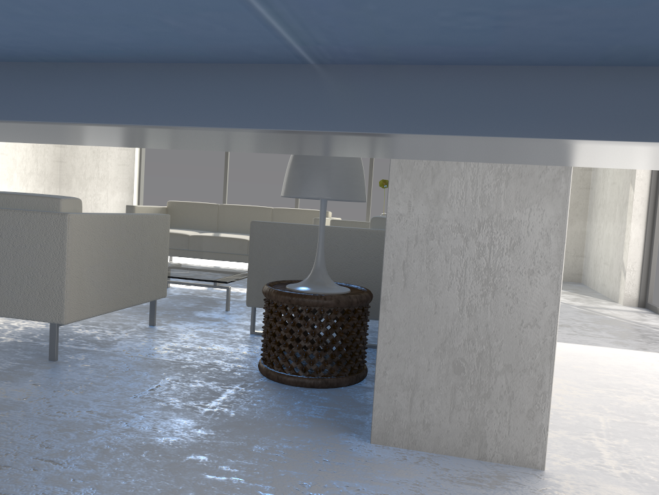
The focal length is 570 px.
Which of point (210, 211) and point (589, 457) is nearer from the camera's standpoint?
point (589, 457)

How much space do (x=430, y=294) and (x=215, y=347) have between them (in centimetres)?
138

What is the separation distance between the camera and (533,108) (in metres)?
0.28

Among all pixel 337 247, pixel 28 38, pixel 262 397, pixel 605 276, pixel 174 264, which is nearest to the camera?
pixel 28 38

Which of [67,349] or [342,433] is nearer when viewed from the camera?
[342,433]

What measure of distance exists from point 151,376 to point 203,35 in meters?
2.09

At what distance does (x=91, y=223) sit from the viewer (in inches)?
92.6

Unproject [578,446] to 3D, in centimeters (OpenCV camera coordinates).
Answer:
(76, 61, 175)

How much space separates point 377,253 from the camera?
9.02 ft

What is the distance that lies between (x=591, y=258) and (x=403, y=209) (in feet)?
17.6

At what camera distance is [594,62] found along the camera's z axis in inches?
10.6

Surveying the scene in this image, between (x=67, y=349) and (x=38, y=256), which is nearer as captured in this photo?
(x=38, y=256)

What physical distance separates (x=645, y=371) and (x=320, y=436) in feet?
6.05

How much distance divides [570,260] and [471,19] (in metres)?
7.02

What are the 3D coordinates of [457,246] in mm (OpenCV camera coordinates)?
(357, -3, 1586)

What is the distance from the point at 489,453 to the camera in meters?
1.60

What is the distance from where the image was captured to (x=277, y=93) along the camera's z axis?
0.31 metres

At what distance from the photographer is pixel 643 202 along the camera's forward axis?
4.88 metres

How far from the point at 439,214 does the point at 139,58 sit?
1.34 meters

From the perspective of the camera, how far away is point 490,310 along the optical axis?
5.17ft

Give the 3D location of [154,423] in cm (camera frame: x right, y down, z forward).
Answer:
(-53, 53, 172)

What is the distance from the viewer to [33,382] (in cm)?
201

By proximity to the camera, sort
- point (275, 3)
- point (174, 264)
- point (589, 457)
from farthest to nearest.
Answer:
point (174, 264) > point (589, 457) > point (275, 3)
